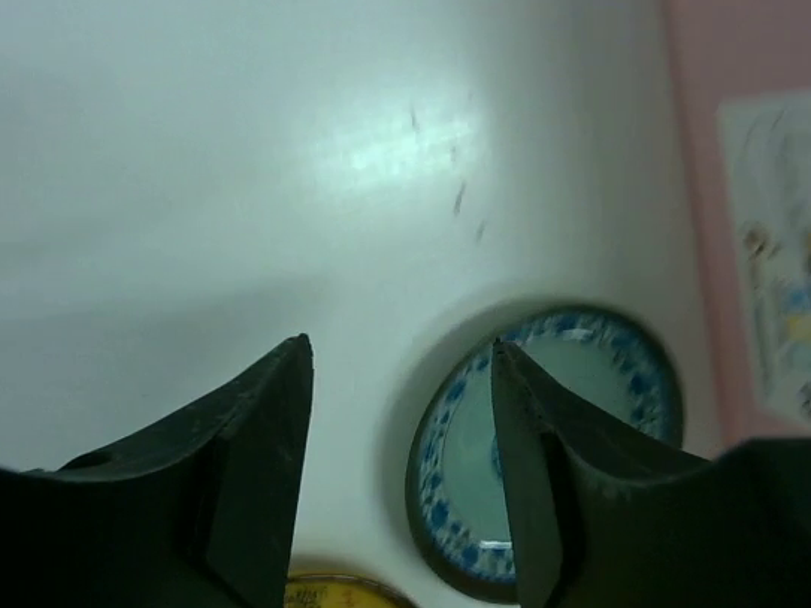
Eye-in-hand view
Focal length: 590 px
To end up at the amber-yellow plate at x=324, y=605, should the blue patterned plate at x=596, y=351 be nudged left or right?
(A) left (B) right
A
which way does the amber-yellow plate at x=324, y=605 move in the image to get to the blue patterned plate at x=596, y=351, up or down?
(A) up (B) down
A
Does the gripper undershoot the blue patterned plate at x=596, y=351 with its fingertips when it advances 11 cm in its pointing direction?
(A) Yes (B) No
B
